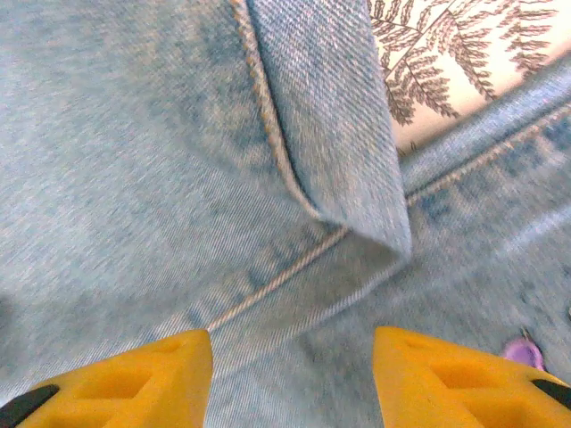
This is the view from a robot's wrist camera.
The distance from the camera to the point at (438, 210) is 118 mm.
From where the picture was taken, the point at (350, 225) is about 122 mm away.
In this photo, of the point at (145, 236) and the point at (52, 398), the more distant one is the point at (145, 236).
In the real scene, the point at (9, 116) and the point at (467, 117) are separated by 219 mm, point to point.
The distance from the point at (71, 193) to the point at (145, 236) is 49 mm.
